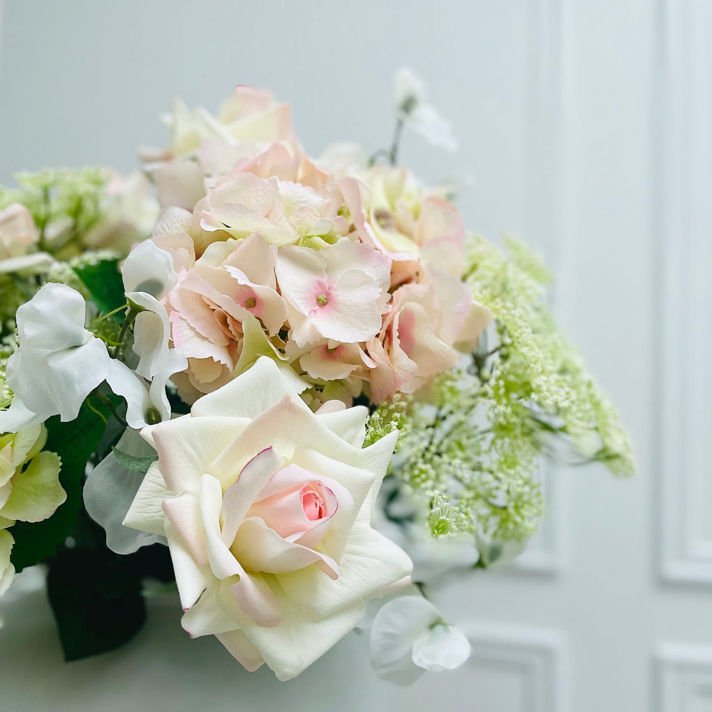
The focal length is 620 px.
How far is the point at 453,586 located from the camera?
0.90 m

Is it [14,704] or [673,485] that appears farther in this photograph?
[673,485]

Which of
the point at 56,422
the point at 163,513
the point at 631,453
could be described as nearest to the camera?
the point at 163,513

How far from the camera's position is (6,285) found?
0.51 m

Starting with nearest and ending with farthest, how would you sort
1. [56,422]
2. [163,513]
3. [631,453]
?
[163,513], [56,422], [631,453]

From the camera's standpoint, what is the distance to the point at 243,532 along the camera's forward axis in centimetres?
27

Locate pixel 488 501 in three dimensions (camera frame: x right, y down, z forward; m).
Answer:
(0.09, 0.10, 0.43)

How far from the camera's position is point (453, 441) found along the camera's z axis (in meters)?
0.43

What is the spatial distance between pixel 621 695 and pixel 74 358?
880 millimetres

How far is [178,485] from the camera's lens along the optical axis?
0.27m

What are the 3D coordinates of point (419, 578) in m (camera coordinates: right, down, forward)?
(0.09, 0.30, 0.85)

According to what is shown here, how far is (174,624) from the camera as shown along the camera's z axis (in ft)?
1.58

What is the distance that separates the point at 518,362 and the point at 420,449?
90 millimetres

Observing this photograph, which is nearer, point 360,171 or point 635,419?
point 360,171

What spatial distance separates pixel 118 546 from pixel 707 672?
843 millimetres

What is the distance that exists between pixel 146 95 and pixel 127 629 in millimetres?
718

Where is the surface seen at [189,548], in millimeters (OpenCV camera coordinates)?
(-69, 80, 258)

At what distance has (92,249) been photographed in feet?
2.07

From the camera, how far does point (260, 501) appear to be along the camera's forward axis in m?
0.27

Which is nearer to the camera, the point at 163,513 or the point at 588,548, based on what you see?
the point at 163,513

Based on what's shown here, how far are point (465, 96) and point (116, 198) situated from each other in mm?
508

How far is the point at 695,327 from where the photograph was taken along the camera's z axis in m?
0.86

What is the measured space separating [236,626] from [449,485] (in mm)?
175
